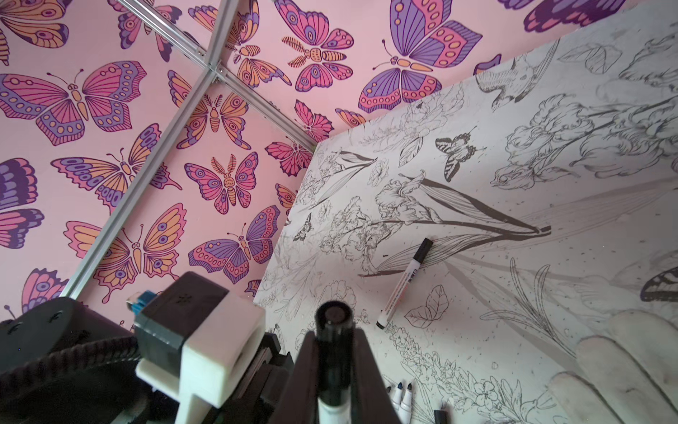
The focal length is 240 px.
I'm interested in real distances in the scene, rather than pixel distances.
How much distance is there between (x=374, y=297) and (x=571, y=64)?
396mm

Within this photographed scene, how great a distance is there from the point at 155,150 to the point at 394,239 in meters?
0.63

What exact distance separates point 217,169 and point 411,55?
591mm

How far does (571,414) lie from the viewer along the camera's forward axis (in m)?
0.20

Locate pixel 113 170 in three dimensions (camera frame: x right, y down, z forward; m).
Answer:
(-0.557, -0.096, 0.582)

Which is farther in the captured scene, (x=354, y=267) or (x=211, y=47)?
(x=211, y=47)

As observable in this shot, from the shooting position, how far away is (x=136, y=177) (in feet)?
1.93

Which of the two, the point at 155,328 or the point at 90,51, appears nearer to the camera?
the point at 155,328

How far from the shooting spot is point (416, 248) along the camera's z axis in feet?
1.22

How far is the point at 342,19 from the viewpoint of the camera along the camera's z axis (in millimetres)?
454

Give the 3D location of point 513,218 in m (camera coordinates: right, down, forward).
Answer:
(0.205, 0.007, 0.290)

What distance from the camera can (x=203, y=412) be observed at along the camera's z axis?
123mm

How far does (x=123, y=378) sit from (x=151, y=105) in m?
0.70

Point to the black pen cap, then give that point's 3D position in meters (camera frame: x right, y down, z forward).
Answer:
(333, 351), at (-0.002, 0.042, 0.078)

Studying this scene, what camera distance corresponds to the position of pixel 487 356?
0.25m

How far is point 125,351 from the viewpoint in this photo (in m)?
0.11

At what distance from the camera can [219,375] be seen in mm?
91

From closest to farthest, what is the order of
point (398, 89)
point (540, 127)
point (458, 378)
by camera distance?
point (458, 378)
point (540, 127)
point (398, 89)
